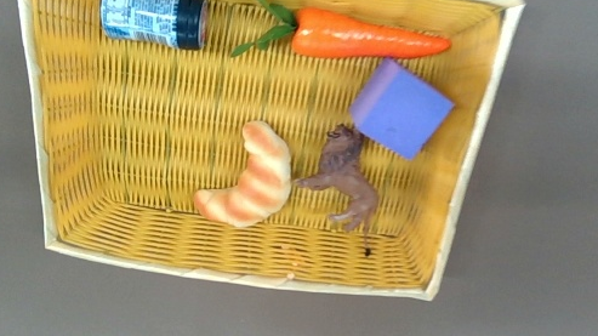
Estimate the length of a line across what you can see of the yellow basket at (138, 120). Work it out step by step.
Real span: about 38.0 cm
Opposite edges: (32, 93), (475, 151)
Apparent span = sqrt((475 - 32)^2 + (151 - 93)^2) = 447 px
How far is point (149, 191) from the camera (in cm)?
48.9
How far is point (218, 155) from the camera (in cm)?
47.6
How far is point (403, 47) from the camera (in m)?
0.412
